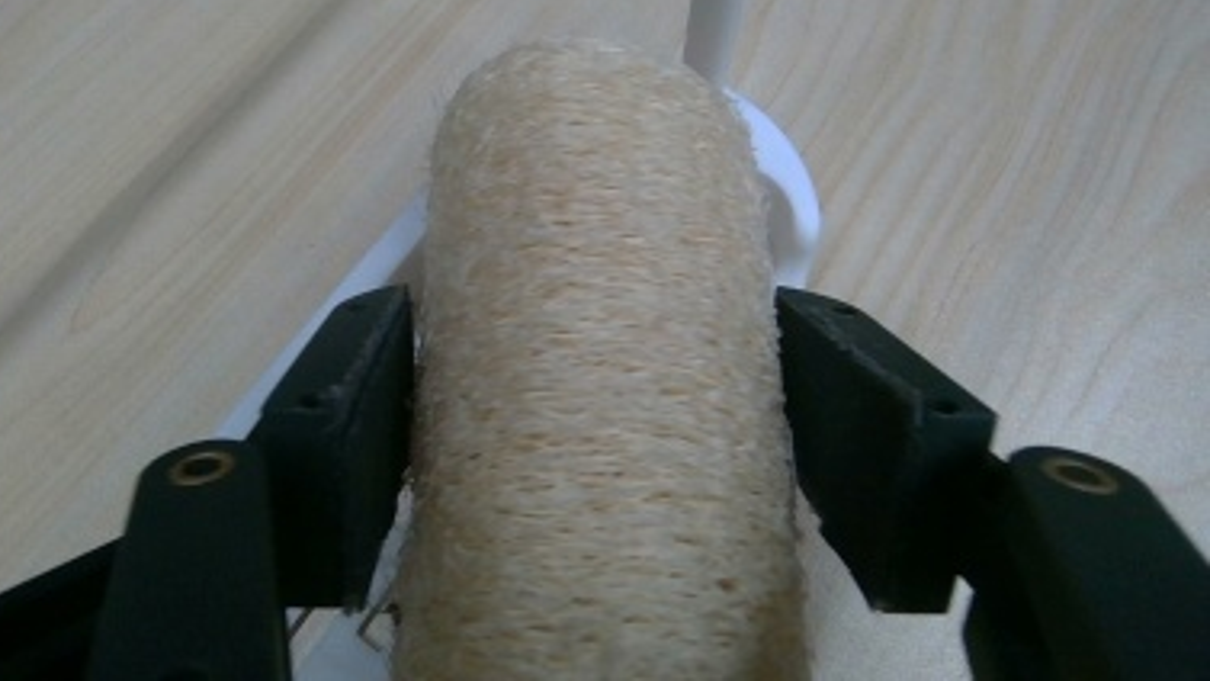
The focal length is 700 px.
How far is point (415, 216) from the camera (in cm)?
12.0
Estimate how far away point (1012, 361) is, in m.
0.121
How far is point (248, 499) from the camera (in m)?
0.061
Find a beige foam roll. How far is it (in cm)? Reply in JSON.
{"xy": [601, 566], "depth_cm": 5.6}
